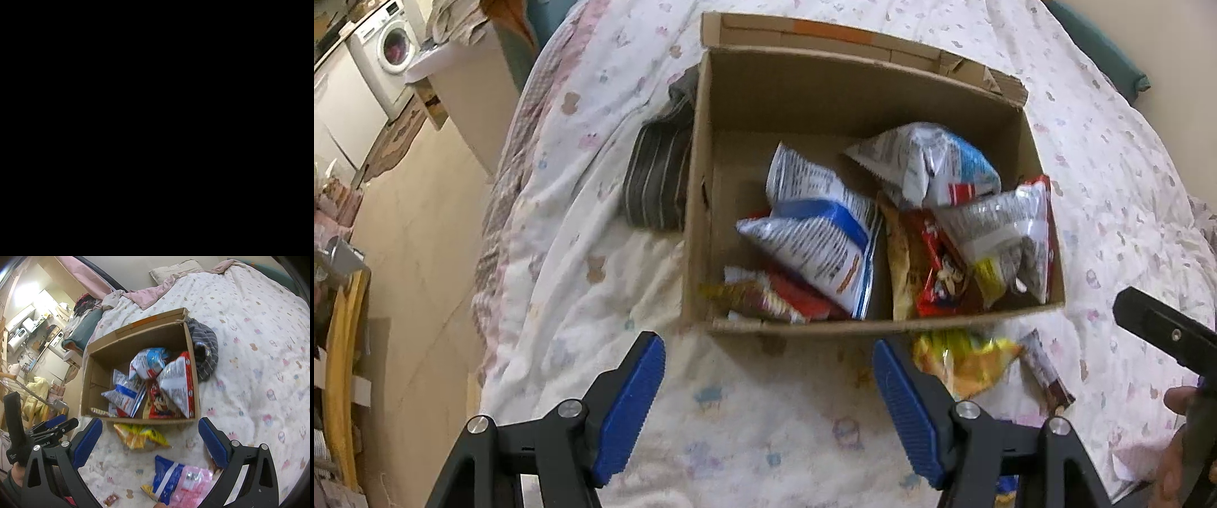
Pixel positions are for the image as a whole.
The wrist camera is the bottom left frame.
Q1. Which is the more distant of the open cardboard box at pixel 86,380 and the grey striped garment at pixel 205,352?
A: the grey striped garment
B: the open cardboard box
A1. B

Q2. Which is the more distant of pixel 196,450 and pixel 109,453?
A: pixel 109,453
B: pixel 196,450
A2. A

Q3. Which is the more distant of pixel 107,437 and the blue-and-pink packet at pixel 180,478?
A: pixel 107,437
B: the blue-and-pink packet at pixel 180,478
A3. A

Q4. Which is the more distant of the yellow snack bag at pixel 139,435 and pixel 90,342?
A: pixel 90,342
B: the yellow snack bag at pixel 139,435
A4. A

